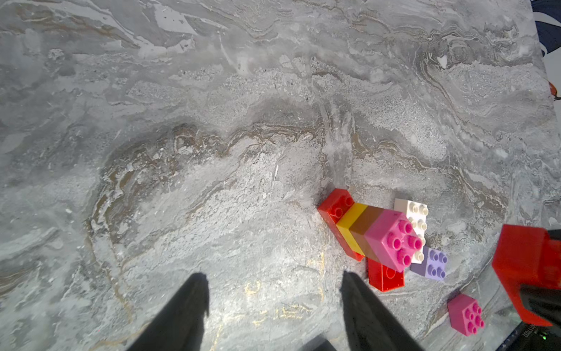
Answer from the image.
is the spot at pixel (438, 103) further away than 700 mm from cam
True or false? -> false
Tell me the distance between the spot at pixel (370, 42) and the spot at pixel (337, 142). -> around 12.7 cm
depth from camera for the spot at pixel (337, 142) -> around 26.2 cm
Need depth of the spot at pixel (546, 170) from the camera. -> around 44.3 cm
